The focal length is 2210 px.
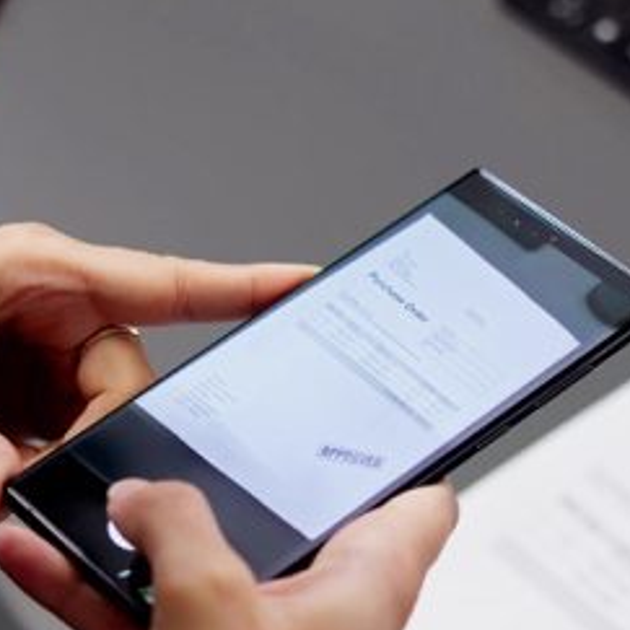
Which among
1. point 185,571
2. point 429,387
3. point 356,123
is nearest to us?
point 185,571

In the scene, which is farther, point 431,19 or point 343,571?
point 431,19

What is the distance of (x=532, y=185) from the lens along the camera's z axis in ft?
2.99

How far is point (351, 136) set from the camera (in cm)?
93

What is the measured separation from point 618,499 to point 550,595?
49mm

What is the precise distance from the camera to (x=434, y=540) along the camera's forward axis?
65 cm

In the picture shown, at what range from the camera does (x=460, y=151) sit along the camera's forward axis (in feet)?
3.03

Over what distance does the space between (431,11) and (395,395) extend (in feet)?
1.07

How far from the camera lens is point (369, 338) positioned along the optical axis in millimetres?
715

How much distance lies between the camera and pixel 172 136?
36.8 inches

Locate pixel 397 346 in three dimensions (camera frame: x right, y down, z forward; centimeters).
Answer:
(3, 1, 71)

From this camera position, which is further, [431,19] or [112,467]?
[431,19]

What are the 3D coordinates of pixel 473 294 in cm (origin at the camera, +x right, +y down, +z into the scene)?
(5, -1, 72)

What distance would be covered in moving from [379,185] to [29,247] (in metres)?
0.19

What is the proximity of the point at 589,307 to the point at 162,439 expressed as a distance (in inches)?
5.7

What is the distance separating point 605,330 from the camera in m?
0.71

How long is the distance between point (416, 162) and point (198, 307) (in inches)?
7.7

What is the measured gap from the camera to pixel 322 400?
703mm

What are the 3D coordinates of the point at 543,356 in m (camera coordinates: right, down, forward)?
(0.07, 0.01, 0.71)

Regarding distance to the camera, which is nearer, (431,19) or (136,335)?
(136,335)

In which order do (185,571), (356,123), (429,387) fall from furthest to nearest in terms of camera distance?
(356,123)
(429,387)
(185,571)

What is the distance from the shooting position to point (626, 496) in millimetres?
807

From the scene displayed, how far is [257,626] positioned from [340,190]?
1.11 ft
